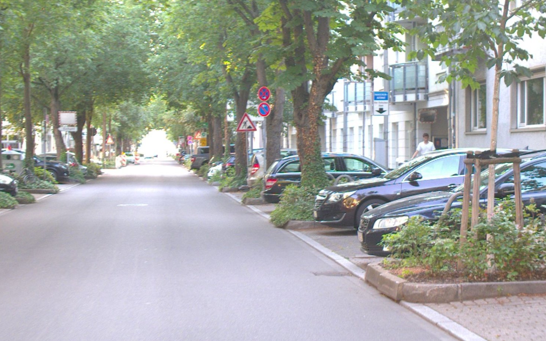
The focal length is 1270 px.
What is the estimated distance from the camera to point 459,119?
1567 inches

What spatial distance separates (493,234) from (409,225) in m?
2.87

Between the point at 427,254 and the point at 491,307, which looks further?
the point at 427,254

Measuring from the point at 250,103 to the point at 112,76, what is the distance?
26302mm

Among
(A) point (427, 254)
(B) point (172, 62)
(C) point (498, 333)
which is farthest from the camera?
(B) point (172, 62)

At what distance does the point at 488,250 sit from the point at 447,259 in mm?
434

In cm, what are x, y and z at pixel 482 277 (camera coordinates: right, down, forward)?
(215, 110, 1312)

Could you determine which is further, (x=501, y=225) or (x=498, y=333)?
(x=501, y=225)

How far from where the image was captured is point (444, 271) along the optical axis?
13366 mm

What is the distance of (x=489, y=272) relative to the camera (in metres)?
13.1

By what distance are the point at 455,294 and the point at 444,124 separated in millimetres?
33201

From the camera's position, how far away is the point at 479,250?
13193 millimetres

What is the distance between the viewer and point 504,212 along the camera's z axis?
14.7 metres

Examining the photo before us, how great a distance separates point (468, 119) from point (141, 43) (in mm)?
28524

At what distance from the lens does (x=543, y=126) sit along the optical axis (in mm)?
31955

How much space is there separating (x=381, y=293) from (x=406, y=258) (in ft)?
2.21

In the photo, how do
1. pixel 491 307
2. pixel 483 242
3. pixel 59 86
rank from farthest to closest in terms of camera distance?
pixel 59 86, pixel 483 242, pixel 491 307

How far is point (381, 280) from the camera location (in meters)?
14.8

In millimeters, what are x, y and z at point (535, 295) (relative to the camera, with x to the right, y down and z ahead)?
(2617, 1234, 12727)

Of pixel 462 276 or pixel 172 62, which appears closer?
pixel 462 276

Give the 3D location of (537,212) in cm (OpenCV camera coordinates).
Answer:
(308, 49, 1490)

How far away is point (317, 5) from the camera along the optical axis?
24789 mm

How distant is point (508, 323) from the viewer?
11.8 meters
